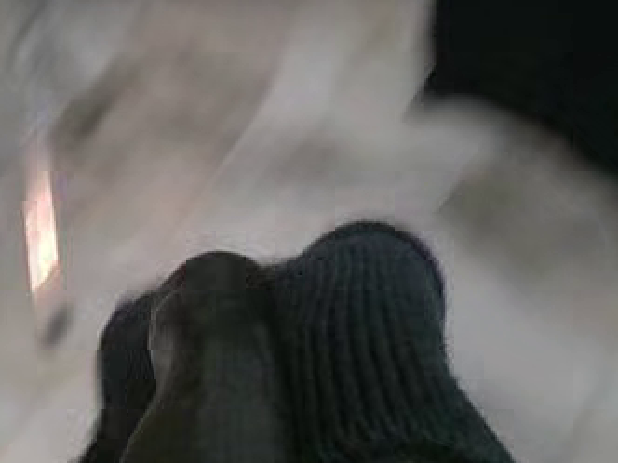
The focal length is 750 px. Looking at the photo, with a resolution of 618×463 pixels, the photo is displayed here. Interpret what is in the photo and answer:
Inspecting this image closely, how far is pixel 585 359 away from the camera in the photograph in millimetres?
1025

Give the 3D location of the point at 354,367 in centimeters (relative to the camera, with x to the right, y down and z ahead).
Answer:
(0.4, 1.2, 6.7)

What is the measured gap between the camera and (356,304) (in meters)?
0.074

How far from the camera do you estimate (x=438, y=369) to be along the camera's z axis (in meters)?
0.069

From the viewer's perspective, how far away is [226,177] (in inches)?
47.47

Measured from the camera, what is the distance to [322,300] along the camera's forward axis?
7.6 cm

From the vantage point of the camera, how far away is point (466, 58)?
0.945 meters

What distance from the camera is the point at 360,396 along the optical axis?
65mm

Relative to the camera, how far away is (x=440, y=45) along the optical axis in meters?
0.956

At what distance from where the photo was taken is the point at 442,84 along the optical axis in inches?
38.74
